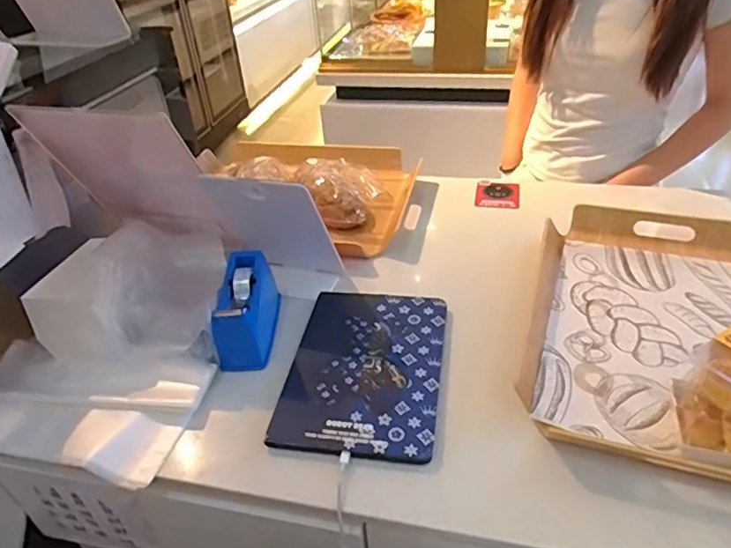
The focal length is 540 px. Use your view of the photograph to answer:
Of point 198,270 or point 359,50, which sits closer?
point 198,270

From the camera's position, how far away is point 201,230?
2.618 feet

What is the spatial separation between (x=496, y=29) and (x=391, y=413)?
2004 mm

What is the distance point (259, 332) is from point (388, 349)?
156 mm

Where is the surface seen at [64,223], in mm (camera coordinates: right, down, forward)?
(-411, -69, 739)

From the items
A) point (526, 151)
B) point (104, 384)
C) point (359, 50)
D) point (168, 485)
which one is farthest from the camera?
point (359, 50)

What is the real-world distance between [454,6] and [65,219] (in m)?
1.70

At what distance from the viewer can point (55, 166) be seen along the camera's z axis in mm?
737

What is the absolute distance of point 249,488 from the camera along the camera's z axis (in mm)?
525

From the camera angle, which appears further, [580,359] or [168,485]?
[580,359]

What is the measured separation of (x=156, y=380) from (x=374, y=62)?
188.2 centimetres

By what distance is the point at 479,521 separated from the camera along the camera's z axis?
488 mm

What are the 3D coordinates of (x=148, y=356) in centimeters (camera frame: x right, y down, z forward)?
(-25.1, 9.5, 62.5)

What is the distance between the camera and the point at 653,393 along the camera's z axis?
577mm

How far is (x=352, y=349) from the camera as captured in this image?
64.6 centimetres

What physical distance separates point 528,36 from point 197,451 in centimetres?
85.6

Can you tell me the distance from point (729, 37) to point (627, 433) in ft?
2.16

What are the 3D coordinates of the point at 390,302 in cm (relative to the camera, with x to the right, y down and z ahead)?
(3.3, 3.8, 71.0)

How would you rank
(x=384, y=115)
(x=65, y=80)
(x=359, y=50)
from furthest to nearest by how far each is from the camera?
1. (x=359, y=50)
2. (x=384, y=115)
3. (x=65, y=80)

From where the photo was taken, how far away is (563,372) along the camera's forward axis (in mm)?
604

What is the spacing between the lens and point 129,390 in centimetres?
61.3

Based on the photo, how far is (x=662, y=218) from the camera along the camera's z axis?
78.2 centimetres

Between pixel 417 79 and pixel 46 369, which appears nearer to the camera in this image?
pixel 46 369
